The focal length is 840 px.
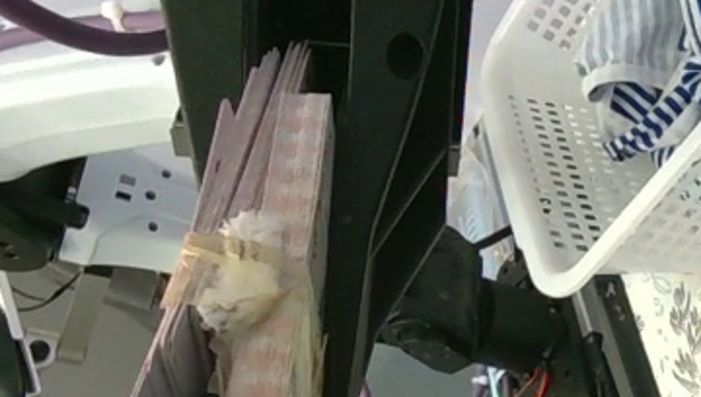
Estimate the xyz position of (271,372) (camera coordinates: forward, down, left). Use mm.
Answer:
(133, 27, 12)

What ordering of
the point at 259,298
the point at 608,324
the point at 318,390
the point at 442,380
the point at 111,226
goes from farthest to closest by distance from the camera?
1. the point at 442,380
2. the point at 608,324
3. the point at 111,226
4. the point at 318,390
5. the point at 259,298

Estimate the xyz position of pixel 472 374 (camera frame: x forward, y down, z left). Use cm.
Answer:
(71.5, 15.3, -10.6)

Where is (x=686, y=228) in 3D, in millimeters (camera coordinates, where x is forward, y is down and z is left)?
(433, 15, -181)

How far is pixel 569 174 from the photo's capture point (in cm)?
55.1

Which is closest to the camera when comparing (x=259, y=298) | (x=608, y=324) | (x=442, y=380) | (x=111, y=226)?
(x=259, y=298)

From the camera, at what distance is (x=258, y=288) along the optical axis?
140 millimetres

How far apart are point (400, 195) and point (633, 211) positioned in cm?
23.4

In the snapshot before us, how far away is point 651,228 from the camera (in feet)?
1.38

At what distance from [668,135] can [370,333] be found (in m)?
0.39

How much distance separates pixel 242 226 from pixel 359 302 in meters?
0.04

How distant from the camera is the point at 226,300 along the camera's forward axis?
0.14 metres

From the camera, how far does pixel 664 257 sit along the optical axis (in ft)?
1.48

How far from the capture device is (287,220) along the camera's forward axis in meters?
0.15

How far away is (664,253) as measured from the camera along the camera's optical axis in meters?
0.45

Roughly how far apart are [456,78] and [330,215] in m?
0.06

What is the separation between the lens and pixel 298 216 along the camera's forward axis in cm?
15.2

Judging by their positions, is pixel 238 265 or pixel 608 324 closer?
pixel 238 265

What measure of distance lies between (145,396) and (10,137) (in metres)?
0.30

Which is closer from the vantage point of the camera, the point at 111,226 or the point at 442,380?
the point at 111,226

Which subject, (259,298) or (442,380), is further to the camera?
(442,380)

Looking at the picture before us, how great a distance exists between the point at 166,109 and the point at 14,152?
87mm

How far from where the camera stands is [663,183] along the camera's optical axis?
0.39 m
